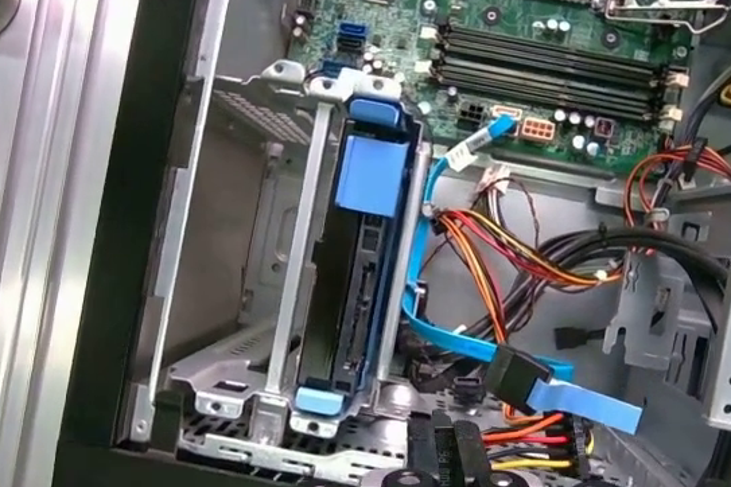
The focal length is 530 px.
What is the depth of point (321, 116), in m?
0.194
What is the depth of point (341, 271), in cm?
19.5
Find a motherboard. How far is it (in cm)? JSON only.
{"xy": [474, 7], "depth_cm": 33.0}
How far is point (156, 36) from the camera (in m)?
0.175
